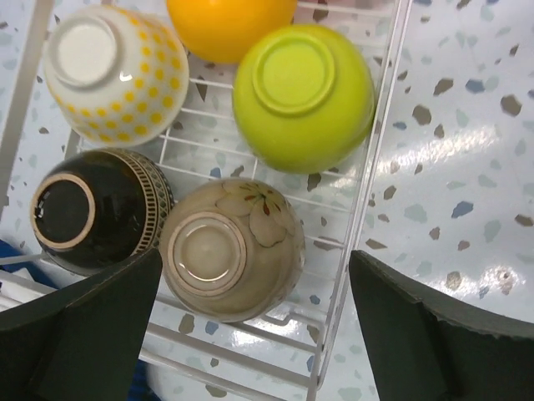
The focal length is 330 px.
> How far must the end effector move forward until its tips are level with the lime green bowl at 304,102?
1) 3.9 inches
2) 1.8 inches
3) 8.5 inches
1
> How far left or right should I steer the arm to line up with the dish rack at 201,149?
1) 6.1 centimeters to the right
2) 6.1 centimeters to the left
2
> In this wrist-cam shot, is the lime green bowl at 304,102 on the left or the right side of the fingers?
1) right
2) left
1
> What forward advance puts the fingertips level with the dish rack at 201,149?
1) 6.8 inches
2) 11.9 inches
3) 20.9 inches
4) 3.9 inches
1
